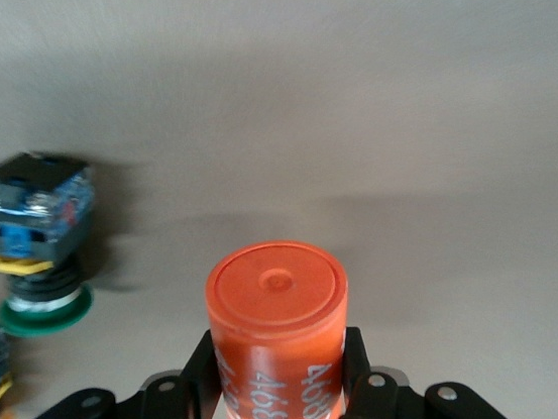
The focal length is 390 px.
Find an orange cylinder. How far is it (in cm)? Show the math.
Location: (276, 293)
Opposite edges: (213, 340), (343, 340)
Size in the image = 343 - 213 = 130 px
Physical size ≈ 4.1 cm
Distance = focal length × physical size / size in the image = 390 × 4.1 / 130 = 12.3 cm
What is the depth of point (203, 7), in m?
0.152
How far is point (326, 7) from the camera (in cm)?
15.3
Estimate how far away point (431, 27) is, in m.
0.156
